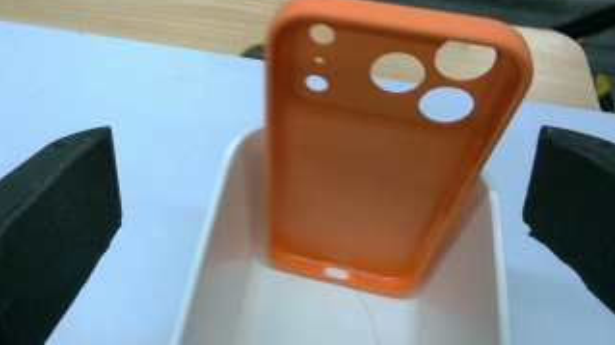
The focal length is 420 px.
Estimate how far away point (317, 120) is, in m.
0.148
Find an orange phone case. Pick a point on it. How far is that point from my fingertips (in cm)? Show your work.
Where the fingertips would meet: at (315, 137), depth ~ 11.2 cm
Orange phone case: at (378, 157), depth ~ 15.3 cm
Ahead = object depth - fingertip depth = 15.3 - 11.2 = 4.1 cm
Right of the fingertips ~ 2.6 cm
Down from the fingertips ~ 1.0 cm
Straight-line distance = sqrt(ahead**2 + right**2 + down**2) = sqrt(4.1**2 + 2.6**2 + 1.0**2) = 5.0 cm
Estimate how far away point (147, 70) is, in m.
0.306
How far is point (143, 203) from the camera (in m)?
0.246
